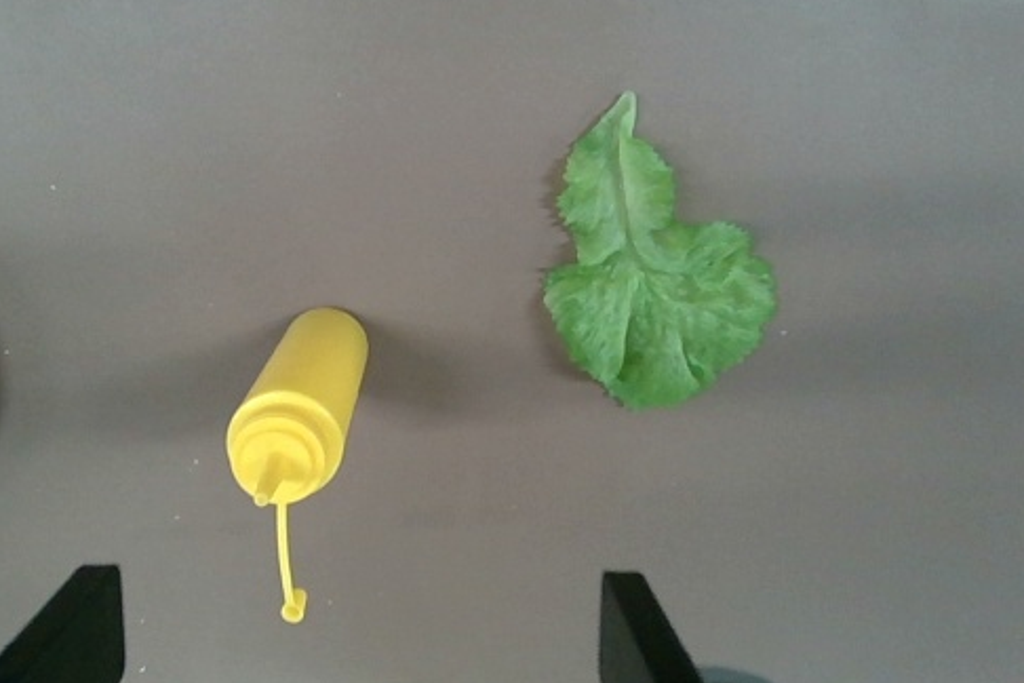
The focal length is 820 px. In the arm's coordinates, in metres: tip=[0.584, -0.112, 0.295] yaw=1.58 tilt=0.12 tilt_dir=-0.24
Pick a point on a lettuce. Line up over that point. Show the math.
Lettuce: pixel (654, 275)
Where the gripper would land: (414, 274)
Offset right in the image: about 0.131 m
Offset up in the image: about 0.001 m
Image right, in the arm's axes = (cos(yaw), sin(yaw)) = (cos(1.58), sin(1.58)) = (-0.009, 1.000)
Image up, in the arm's axes = (-sin(yaw), cos(yaw)) = (-1.000, -0.009)
Move = offset right * image right + offset up * image up = 0.131 * (-0.009, 1.000) + 0.001 * (-1.000, -0.009) = (-0.002, 0.131) m
Goal = tip + move = (0.584, -0.112) + (-0.002, 0.131) = (0.582, 0.019) m
Distance to move = sqrt((-0.002)^2 + 0.131^2) = 0.131 m
Lined up already (within 0.02 m)? 0.131 >= 0.02, so no
